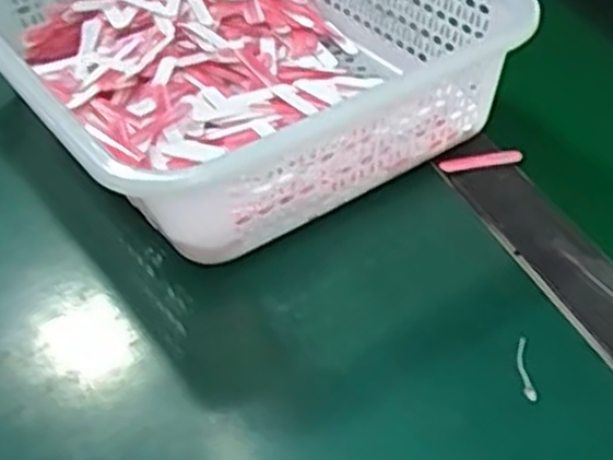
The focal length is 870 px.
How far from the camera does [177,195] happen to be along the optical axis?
0.392 meters

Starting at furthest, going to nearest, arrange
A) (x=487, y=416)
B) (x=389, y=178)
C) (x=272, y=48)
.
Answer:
(x=272, y=48)
(x=389, y=178)
(x=487, y=416)

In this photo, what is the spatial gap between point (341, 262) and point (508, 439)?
142 mm

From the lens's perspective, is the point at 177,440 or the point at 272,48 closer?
the point at 177,440

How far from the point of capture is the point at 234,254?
0.454 meters

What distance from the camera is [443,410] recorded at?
14.77 inches

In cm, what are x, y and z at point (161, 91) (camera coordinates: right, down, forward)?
(-8.6, -8.3, 55.1)

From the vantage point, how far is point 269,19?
0.615 m

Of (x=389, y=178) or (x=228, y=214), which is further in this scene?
(x=389, y=178)

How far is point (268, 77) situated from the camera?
0.559 metres

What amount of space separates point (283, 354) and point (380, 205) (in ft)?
0.356

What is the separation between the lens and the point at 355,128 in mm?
440

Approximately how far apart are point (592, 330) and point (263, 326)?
0.532 ft

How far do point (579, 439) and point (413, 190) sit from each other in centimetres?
18.5

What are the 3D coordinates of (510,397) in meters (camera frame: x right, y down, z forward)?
(0.090, 0.074, 0.373)

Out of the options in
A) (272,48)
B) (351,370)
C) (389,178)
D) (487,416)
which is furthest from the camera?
(272,48)

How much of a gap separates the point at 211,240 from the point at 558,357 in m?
0.177

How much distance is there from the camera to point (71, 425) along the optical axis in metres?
0.397

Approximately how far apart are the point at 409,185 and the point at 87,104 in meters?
0.191

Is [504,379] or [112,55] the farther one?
[112,55]

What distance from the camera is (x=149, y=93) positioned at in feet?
1.794

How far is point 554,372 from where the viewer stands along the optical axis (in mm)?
381

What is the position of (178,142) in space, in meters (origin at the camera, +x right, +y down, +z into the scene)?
(-0.071, -0.049, 0.512)
